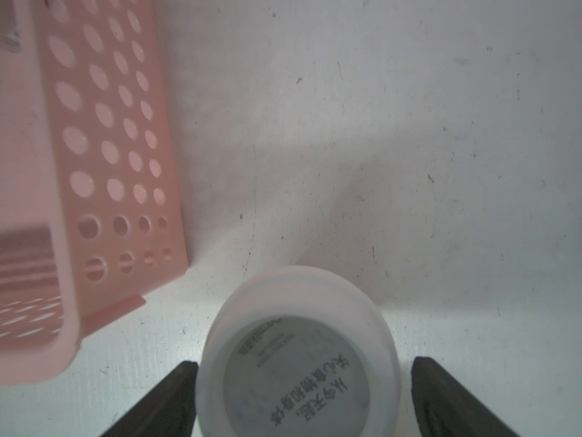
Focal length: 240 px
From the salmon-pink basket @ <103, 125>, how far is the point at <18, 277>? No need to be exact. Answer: 6 inches or so.
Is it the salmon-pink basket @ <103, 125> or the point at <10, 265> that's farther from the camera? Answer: The point at <10, 265> sits farther back.
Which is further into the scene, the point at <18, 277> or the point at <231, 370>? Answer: Looks like the point at <18, 277>.
